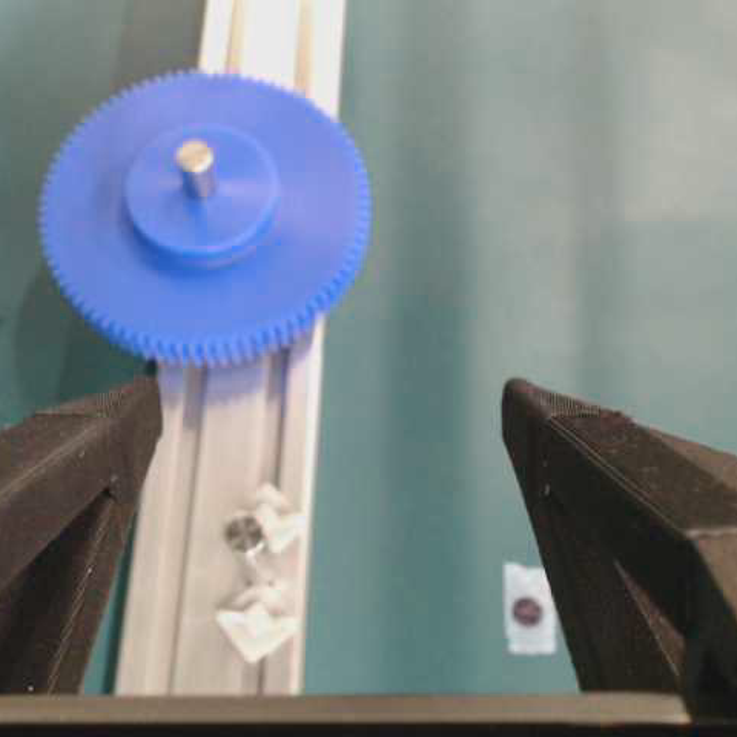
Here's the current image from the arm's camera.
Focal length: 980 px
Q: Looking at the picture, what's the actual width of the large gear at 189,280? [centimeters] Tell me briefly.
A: The width across the large gear at 189,280 works out to 12.4 cm.
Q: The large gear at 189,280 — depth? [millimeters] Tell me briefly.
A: Relative to the camera, the large gear at 189,280 sits at a depth of 354 mm.
